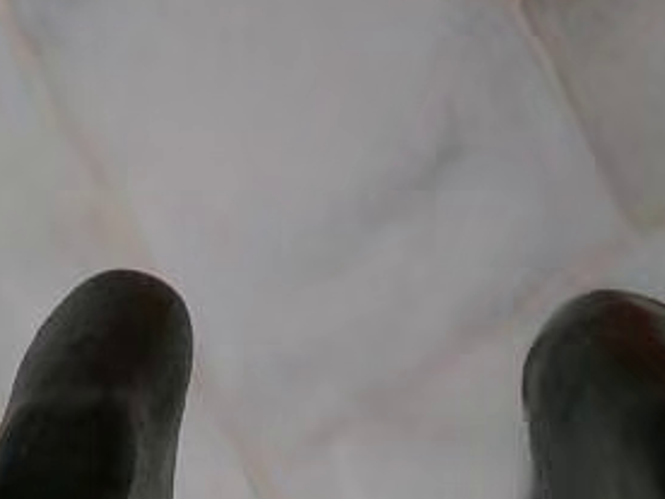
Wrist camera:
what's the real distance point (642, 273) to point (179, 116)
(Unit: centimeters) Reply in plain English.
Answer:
It comes to 32 centimetres.
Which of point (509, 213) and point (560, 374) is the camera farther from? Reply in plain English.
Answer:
I think point (509, 213).
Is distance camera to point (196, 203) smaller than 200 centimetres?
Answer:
Yes.
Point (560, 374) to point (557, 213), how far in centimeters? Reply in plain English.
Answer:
Close to 57 centimetres.
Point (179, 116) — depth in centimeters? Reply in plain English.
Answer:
Maybe 66 centimetres.
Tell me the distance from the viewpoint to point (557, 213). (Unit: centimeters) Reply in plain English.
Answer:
65 centimetres or so.
